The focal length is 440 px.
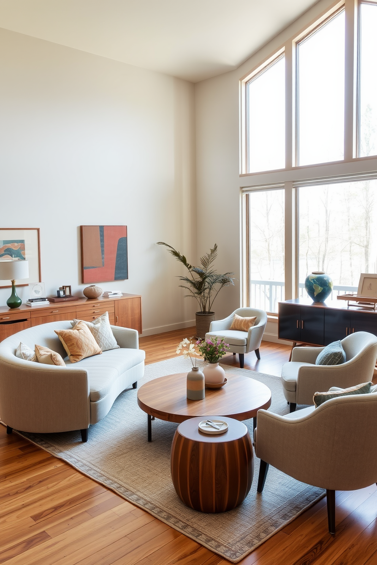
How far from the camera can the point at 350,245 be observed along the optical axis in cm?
616

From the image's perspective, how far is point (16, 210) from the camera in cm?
583

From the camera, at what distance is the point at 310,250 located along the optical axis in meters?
6.62

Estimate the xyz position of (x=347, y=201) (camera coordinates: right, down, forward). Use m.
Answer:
(2.21, -1.12, 6.15)

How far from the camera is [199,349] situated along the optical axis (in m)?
3.75

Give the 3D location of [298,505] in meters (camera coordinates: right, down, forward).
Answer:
(0.69, 1.39, 2.76)

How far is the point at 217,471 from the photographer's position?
8.43 feet

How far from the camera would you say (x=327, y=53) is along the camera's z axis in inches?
244

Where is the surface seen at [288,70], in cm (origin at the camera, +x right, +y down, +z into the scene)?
(149, -316, 659)

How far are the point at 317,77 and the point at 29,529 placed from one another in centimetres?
641

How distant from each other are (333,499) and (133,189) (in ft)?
18.7

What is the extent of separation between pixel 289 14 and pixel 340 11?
0.70 m

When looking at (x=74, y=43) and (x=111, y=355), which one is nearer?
(x=111, y=355)

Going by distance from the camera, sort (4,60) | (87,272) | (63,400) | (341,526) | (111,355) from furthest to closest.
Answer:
(87,272)
(4,60)
(111,355)
(63,400)
(341,526)

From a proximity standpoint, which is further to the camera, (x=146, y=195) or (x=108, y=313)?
(x=146, y=195)

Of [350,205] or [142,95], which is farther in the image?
[142,95]

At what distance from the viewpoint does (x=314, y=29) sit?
20.8ft

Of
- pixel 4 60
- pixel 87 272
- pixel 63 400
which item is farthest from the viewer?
pixel 87 272

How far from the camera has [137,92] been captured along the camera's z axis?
23.5 ft

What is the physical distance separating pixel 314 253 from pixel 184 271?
2490mm

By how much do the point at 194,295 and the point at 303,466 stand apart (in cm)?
555

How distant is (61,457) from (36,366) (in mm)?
724

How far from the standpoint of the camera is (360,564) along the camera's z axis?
2.26 m
